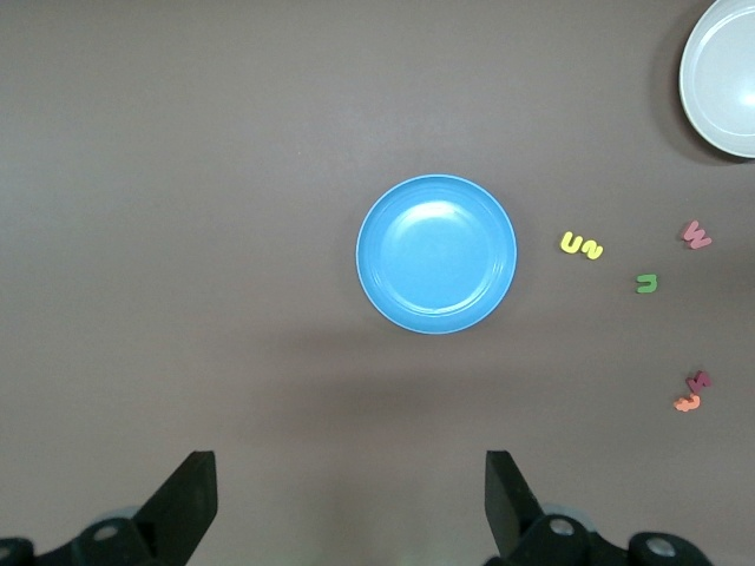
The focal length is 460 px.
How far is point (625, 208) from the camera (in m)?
0.568
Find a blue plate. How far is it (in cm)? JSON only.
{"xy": [437, 242], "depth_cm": 57.7}
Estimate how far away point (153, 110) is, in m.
0.572
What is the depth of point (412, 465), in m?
0.631
